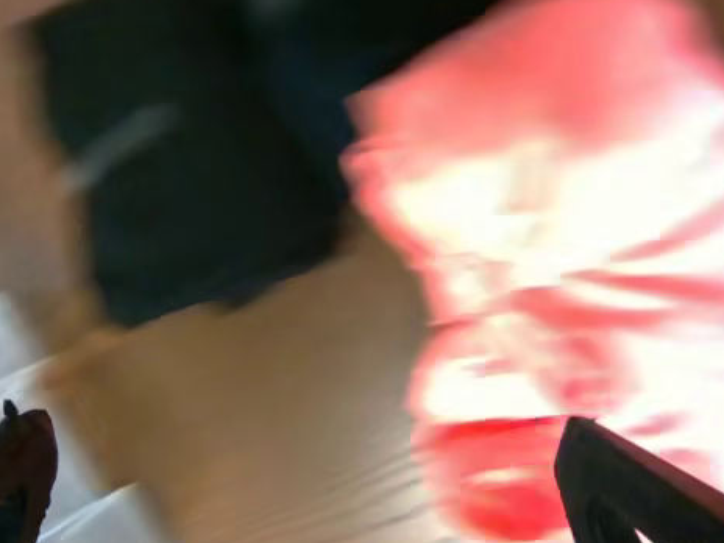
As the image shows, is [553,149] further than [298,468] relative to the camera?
No

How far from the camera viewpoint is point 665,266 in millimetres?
205

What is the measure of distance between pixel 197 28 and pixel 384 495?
0.247 m

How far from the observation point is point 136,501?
31.5 cm

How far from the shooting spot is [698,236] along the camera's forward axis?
0.667ft

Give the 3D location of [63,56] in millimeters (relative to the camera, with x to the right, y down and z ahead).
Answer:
(-144, -104, 228)

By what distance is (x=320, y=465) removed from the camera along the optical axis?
10.79 inches

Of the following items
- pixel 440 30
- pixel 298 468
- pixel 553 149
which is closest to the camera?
pixel 553 149

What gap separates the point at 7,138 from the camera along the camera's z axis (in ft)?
0.981

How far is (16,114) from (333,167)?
22.1 centimetres

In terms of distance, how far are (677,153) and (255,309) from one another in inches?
7.80

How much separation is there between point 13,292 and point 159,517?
0.584 ft

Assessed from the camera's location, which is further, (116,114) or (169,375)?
(169,375)

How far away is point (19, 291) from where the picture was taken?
31.4 centimetres

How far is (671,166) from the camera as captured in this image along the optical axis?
0.635 feet

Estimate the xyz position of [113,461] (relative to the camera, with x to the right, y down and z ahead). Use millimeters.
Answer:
(-163, 125, 315)

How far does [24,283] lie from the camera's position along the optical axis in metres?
0.312

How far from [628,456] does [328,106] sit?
179 mm

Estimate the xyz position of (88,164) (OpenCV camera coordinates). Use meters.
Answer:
(-0.134, -0.052, 0.234)

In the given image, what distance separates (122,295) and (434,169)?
0.165 m

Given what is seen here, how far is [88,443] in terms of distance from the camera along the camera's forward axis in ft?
1.044

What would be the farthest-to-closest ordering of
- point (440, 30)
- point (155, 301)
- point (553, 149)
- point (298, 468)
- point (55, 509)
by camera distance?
point (55, 509), point (298, 468), point (155, 301), point (440, 30), point (553, 149)

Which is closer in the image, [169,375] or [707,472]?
[707,472]
